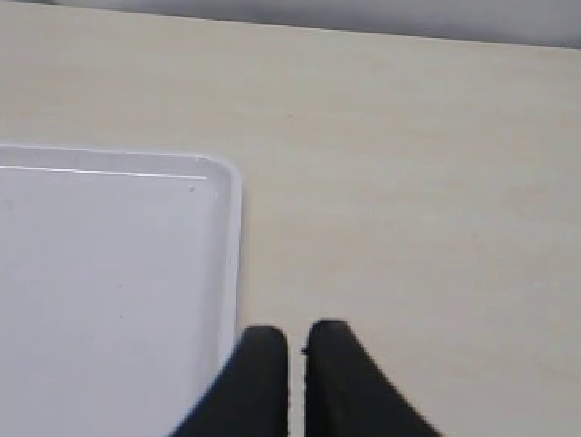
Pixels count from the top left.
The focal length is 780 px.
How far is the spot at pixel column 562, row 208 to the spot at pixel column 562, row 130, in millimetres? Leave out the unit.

110

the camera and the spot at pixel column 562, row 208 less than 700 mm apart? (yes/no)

yes

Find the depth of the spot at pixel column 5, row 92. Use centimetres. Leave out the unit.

57.5

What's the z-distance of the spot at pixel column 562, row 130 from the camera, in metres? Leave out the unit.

0.601

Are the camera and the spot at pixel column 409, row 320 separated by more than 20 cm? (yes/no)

yes

